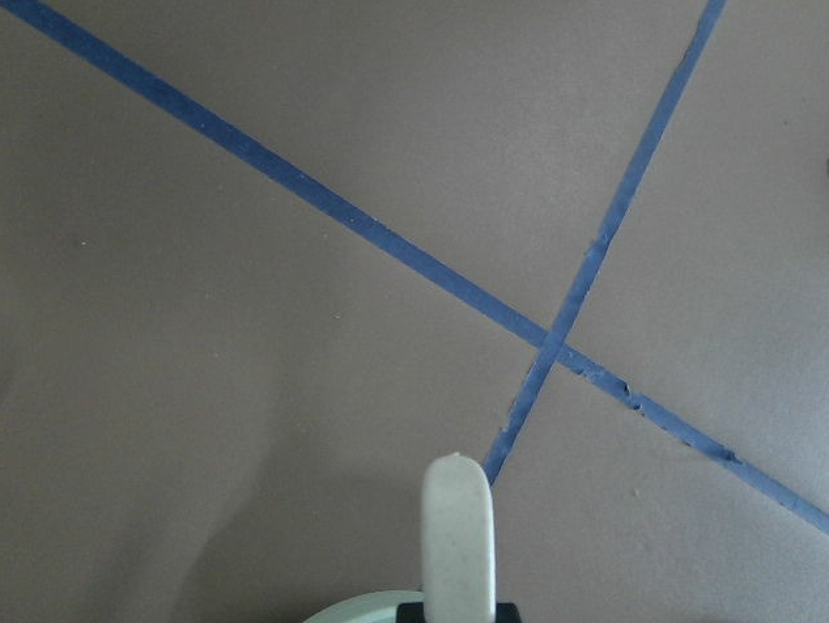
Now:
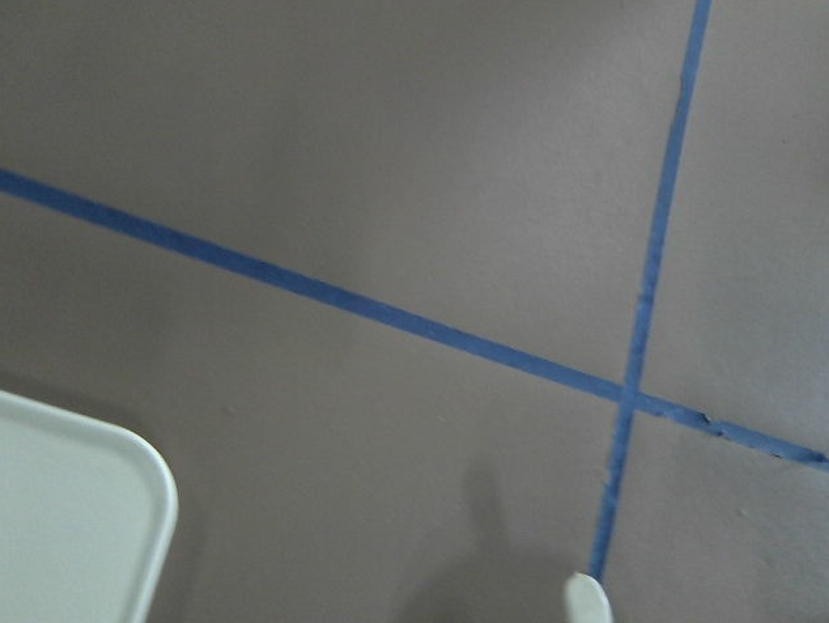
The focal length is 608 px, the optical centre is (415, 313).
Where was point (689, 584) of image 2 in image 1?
[561, 552]
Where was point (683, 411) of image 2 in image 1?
[604, 375]
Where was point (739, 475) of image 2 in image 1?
[643, 455]
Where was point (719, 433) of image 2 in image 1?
[635, 407]
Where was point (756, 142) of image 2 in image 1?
[760, 110]
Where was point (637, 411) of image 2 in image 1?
[556, 363]
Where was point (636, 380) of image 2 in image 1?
[564, 329]
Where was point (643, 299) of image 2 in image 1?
[597, 246]
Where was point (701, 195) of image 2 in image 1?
[687, 151]
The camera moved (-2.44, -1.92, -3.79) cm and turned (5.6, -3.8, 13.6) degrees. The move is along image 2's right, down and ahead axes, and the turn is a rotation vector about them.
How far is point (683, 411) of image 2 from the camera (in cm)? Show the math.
Match in image 1: (604, 375)
Lens distortion: small
With the camera's turn undone = (604, 375) rotated by (-5.6, 3.8, -13.6) degrees = (668, 384)
Shift in y = 384 - 411 = -27 px
Pixels from centre = 384 - 313 = 71 px
Depth = (focal length · move down - pixels from centre · move ahead) / shift = (608 · (-1.92) - 71 · (-3.79)) / (-27) = (-1167.36 - (-269.09)) / (-27) = -898.27 / (-27) = 33.3 cm
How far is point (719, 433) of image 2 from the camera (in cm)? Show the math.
Match in image 1: (635, 407)
Lens distortion: small
With the camera's turn undone = (635, 407) rotated by (-5.6, 3.8, -13.6) degrees = (710, 410)
Shift in y = 410 - 433 = -23 px
Pixels from centre = 410 - 313 = 97 px
Depth = (focal length · move down - pixels from centre · move ahead) / shift = (608 · (-1.92) - 97 · (-3.79)) / (-23) = (-1167.36 - (-367.63)) / (-23) = -799.73 / (-23) = 34.8 cm
